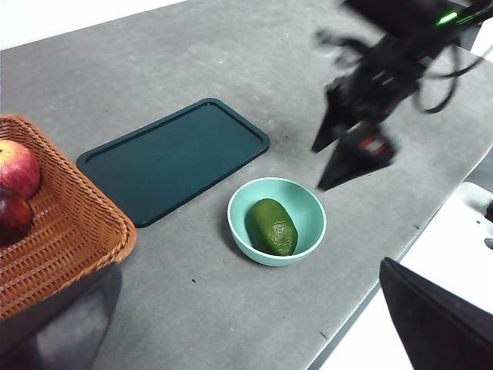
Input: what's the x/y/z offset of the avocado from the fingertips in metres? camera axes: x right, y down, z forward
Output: (0.024, 0.028, 0.296)
